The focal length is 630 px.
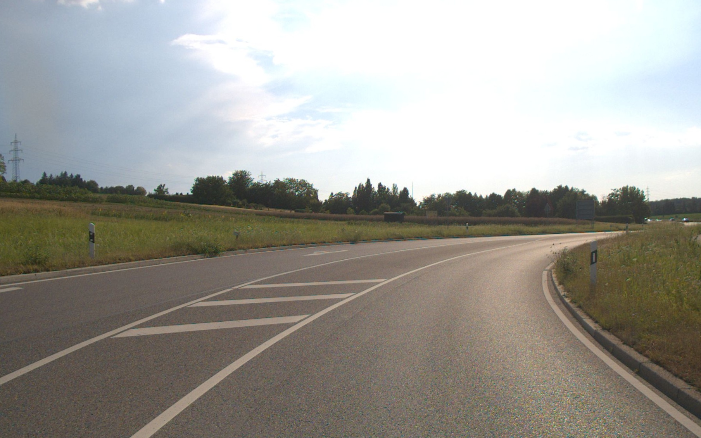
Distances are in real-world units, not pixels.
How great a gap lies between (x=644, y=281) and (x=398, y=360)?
6915 millimetres

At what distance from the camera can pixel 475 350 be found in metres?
7.49

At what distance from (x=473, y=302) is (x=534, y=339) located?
3459mm

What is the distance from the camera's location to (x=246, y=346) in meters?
7.35

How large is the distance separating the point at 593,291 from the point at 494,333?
3.74 m

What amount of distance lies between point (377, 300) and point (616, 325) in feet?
15.0

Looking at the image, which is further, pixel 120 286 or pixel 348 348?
pixel 120 286

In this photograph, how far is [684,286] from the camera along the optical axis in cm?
954

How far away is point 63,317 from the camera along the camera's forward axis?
29.5 feet

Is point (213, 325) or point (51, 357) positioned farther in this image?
point (213, 325)

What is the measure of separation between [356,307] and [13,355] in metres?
5.59

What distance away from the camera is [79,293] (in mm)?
11463

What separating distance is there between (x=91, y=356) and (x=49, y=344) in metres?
0.90

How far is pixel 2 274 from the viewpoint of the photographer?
12752 millimetres

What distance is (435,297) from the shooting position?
12.3 meters

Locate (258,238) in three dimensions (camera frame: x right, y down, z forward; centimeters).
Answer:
(-393, 79, 2683)

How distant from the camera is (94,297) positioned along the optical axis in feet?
36.1

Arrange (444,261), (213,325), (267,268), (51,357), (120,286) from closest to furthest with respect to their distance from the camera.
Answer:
1. (51,357)
2. (213,325)
3. (120,286)
4. (267,268)
5. (444,261)

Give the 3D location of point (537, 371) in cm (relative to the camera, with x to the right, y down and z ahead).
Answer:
(196, 152, 651)

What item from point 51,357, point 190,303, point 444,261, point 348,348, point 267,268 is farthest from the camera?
point 444,261

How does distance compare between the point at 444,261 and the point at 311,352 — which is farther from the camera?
the point at 444,261

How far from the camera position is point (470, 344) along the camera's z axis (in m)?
7.84

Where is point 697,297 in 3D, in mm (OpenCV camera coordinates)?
(5154, 1103, 9213)
